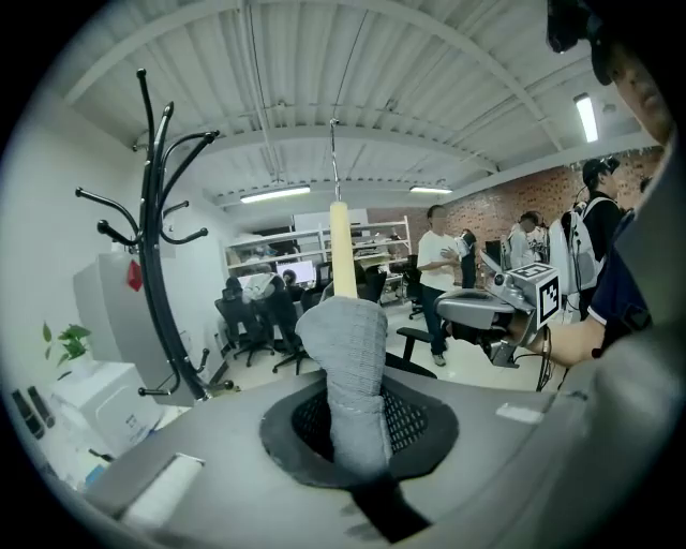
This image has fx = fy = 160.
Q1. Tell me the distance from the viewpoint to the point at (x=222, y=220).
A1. around 9.1 ft

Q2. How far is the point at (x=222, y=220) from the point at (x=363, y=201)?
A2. around 10.5 ft

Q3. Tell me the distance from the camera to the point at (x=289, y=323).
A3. around 5.1 ft

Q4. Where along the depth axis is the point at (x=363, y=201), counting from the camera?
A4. around 12.1 ft

